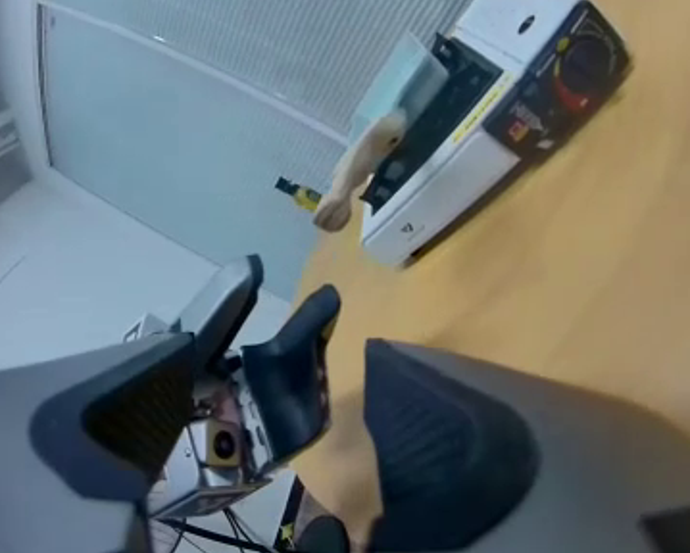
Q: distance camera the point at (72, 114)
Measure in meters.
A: Maybe 0.876 meters.
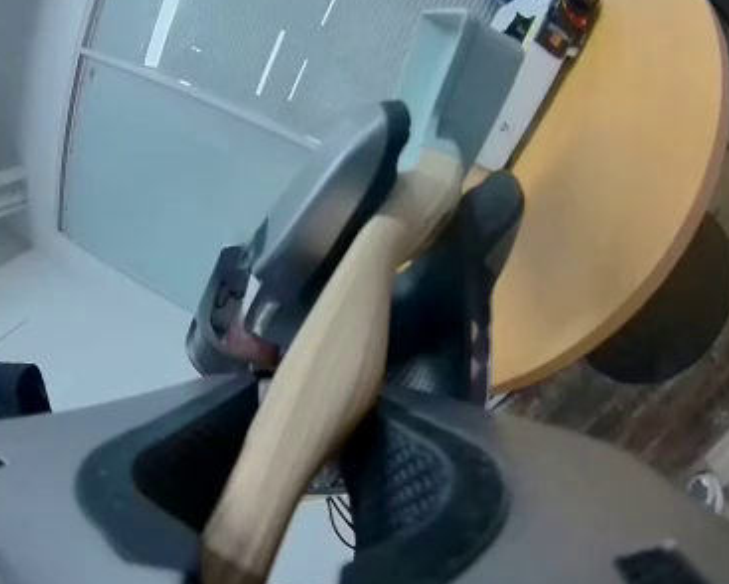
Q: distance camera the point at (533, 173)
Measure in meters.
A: Maybe 0.383 meters.
